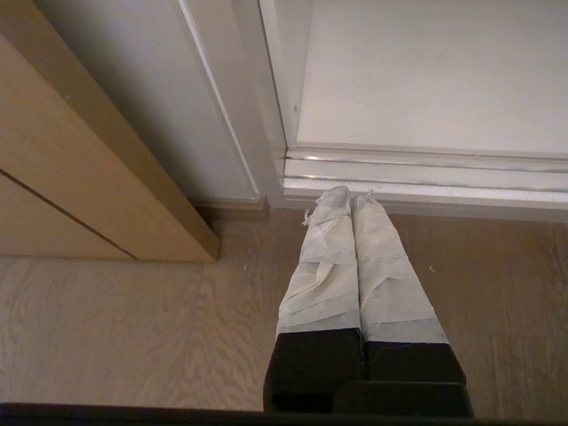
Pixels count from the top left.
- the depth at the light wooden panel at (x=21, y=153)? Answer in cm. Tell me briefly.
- Around 42.0 cm.
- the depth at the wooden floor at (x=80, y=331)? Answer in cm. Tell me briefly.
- Around 75.2 cm.
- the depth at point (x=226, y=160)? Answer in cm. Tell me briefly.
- Around 62.9 cm.
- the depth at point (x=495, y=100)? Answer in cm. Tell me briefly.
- Around 77.4 cm.
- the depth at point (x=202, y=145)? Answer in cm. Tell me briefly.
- Around 59.2 cm.
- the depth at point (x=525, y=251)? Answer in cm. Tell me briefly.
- Around 71.6 cm.
